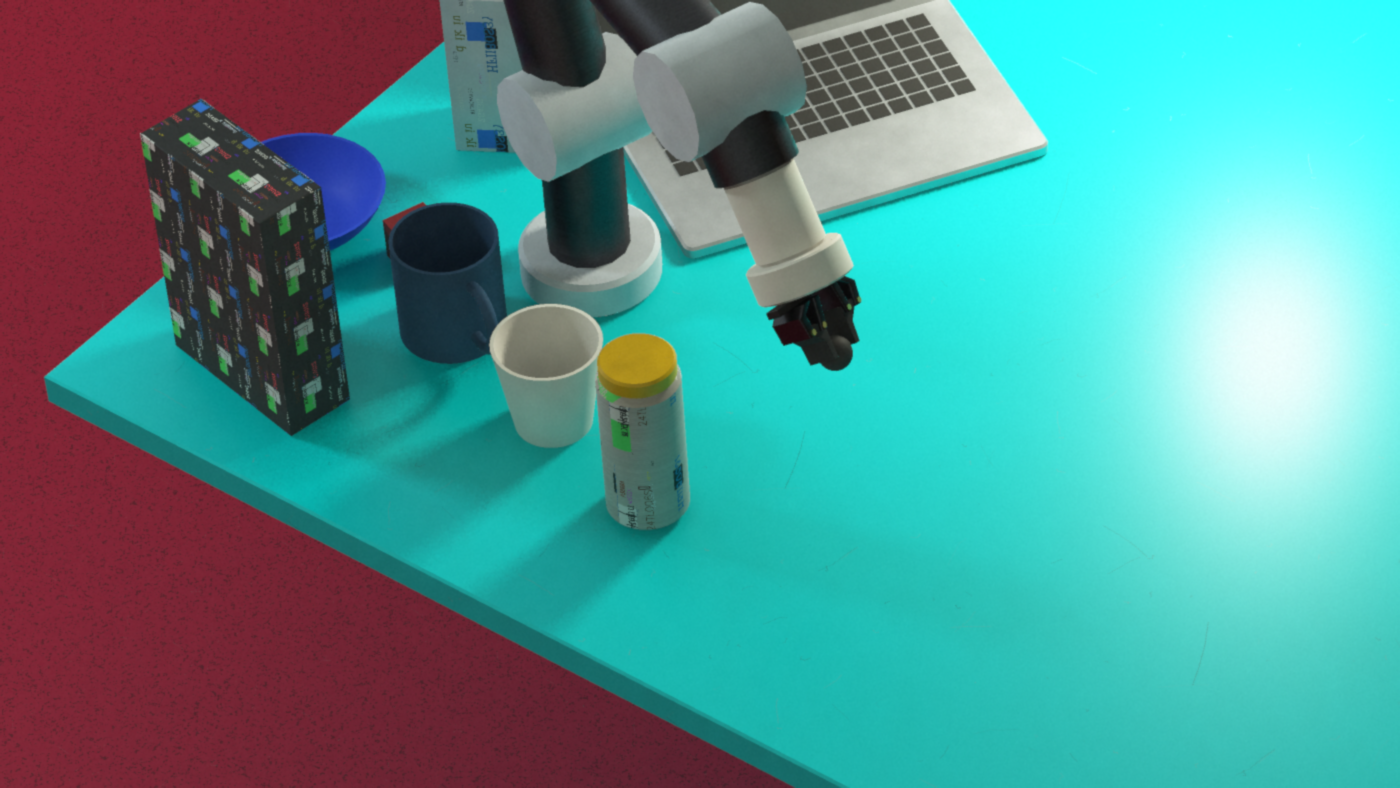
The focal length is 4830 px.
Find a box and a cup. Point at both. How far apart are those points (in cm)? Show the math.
Box: at (246, 265), depth ≈ 365.3 cm
Cup: at (548, 371), depth ≈ 375.3 cm
Offset across the image ≈ 23.9 cm
Depth offset = 375.3 − 365.3 = 10.0 cm
Total distance = √(offset across the image² + depth offset²) = √(23.9² + 10.0²) = 25.9 cm
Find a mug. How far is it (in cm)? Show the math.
Position in the image: (447, 281)
Opposite edges: (439, 203), (456, 362)
Apparent span = √((456 − 439)² + (362 − 203)²) = 160 px
Actual span ≈ 12.6 cm
Distance from the camera = focal length × actual span / apparent span = 4830 × 12.6 / 160 = 380.4 cm
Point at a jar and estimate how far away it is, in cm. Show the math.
Position in the image: (642, 431)
Opposite edges: (600, 435), (684, 427)
Apparent span = √((684 − 600)² + (435 − 427)²) = 84 px
Actual span ≈ 6.3 cm
Distance from the camera = focal length × actual span / apparent span = 4830 × 6.3 / 84 = 362.2 cm
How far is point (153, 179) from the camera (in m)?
3.71
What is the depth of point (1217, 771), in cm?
344.6
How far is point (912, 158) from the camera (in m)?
3.94
